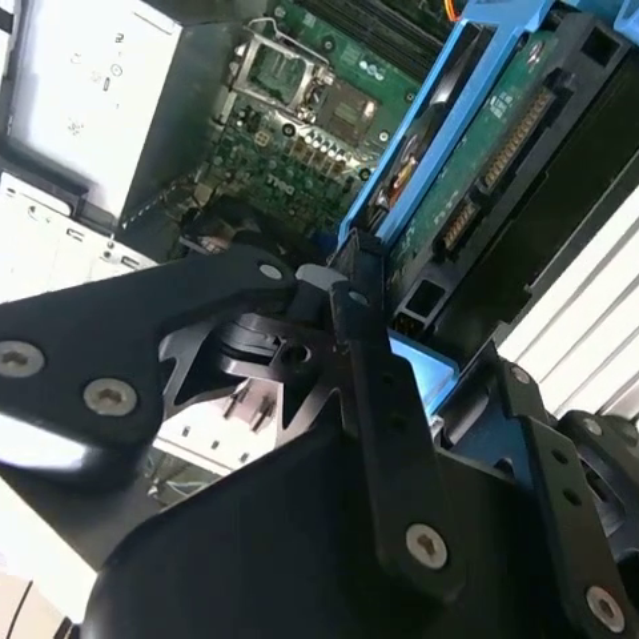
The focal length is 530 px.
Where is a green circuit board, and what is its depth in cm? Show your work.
Pixel: (475, 152)
Edges: (391, 286), (551, 34)
Apparent size = √((551 − 391)² + (286 − 34)²) = 299 px
True size ≈ 6.7 cm
Distance = focal length × true size ÷ apparent size = 530 × 6.7 ÷ 299 = 11.9 cm
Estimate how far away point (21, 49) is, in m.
0.294
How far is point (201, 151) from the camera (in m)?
0.454
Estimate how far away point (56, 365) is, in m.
0.067
